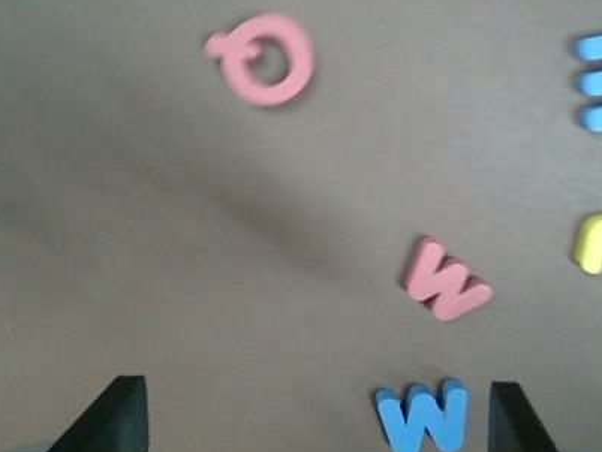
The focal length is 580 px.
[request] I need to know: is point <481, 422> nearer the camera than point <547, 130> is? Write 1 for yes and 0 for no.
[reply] 0
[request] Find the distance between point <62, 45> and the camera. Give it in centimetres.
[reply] 22.0 cm
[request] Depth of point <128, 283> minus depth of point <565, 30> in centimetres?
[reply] 3.5 cm
